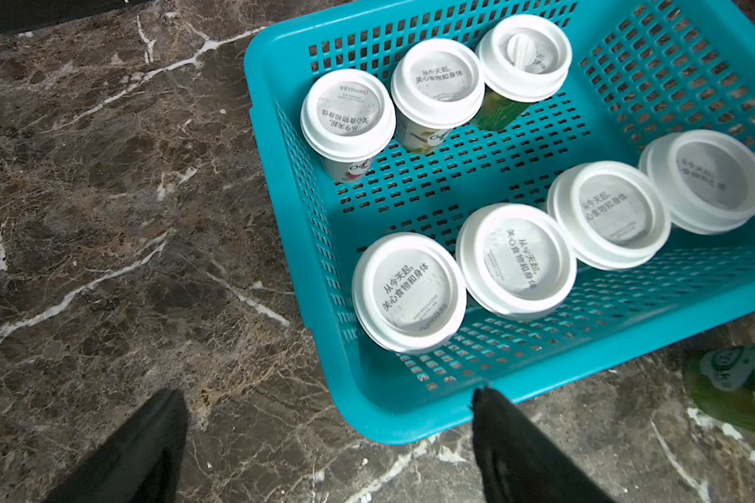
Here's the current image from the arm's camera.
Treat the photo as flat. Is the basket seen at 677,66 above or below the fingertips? Above.
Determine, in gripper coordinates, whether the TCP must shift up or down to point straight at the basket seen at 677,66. Up.
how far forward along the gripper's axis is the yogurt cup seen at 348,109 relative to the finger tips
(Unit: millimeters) 208 millimeters.
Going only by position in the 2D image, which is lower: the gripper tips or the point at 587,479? The point at 587,479.
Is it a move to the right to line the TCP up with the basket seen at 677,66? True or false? True.
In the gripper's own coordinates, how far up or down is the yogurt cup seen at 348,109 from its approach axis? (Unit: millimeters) Up 31 millimeters.
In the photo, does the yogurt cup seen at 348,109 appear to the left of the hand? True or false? False.
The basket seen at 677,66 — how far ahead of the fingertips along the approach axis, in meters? 0.236 meters.
